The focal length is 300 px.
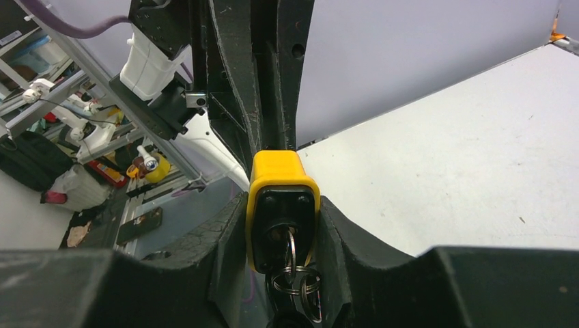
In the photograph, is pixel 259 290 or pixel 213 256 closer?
pixel 213 256

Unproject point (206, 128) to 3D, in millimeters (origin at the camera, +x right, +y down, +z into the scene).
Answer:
(-140, -60, 514)

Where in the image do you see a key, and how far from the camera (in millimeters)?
(290, 247), 115 millimeters

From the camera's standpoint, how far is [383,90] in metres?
0.80

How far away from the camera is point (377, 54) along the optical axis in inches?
28.55

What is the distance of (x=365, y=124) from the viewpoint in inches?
31.48

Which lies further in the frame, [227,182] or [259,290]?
[227,182]

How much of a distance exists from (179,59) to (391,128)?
1.839 ft

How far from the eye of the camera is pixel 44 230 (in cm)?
221.2

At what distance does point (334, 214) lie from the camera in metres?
0.11

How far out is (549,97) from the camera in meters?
0.63

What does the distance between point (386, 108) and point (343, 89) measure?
0.15 metres

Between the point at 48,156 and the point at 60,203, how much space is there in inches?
15.33

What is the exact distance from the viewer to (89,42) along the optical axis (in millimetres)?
585

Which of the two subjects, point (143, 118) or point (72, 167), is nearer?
point (143, 118)

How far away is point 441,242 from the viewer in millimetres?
526

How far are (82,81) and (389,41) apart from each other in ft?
2.64

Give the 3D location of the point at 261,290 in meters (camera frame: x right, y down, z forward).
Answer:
(-0.053, 0.255, 0.596)
